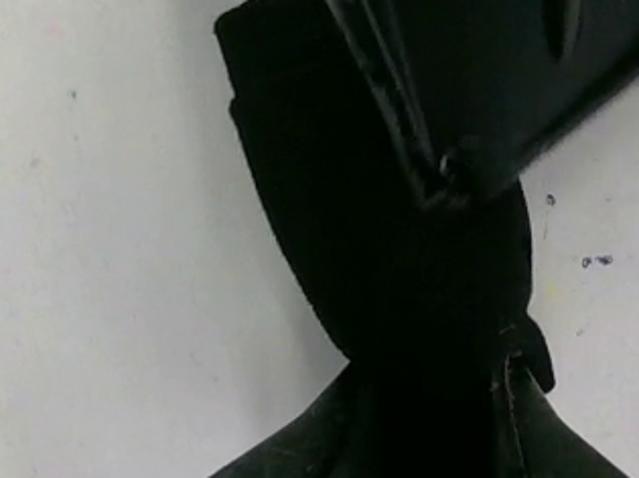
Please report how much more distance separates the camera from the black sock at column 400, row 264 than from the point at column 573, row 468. approx. 3.4 cm
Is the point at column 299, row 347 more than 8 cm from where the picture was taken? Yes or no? yes
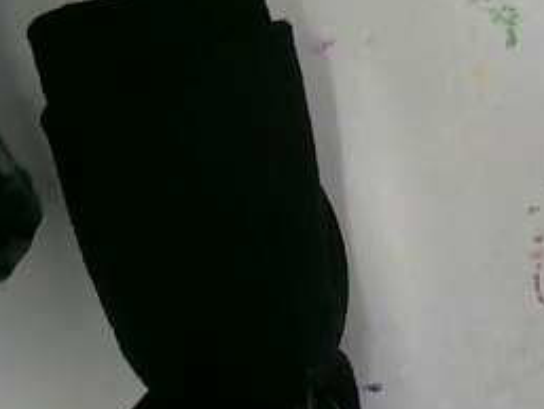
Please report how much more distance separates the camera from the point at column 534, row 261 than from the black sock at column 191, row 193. approx. 3.3 cm
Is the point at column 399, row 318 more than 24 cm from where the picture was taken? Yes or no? no
